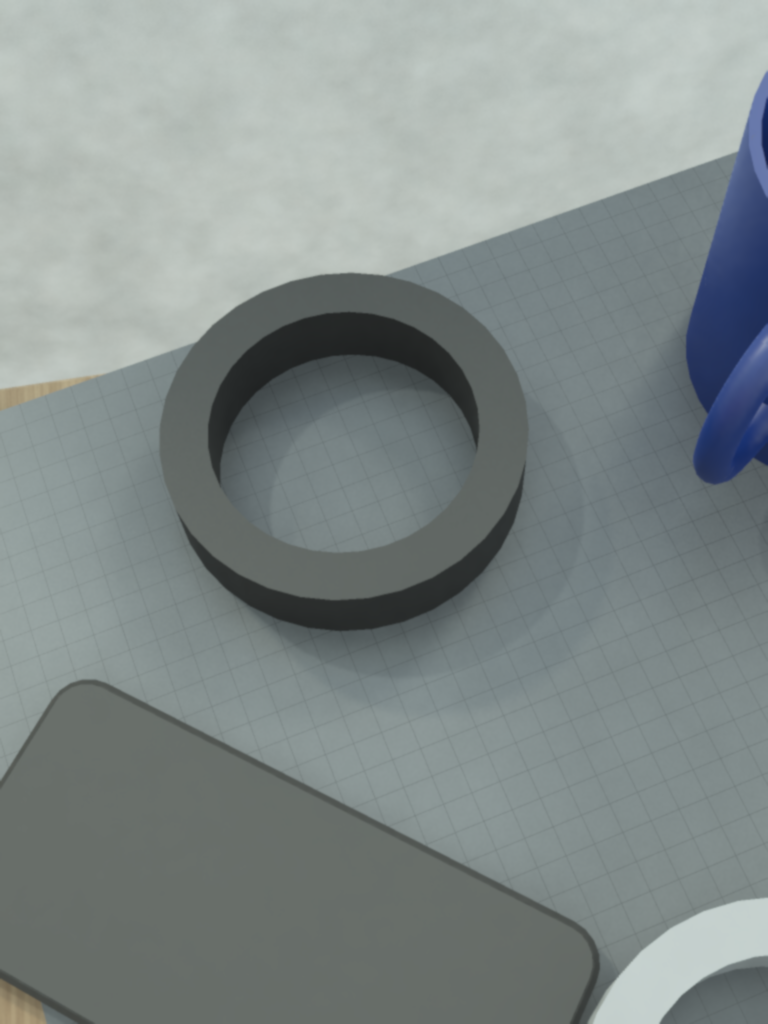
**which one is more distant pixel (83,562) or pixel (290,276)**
Pixel (290,276).

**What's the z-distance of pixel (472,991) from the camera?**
34.2 centimeters.

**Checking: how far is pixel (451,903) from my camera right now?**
35.1 centimeters.

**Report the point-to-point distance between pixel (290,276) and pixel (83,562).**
55.4 centimeters.

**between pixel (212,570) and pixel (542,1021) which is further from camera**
Pixel (212,570).

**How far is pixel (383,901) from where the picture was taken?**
35.2 centimeters.

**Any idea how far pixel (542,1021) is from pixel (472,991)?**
1.8 centimeters.

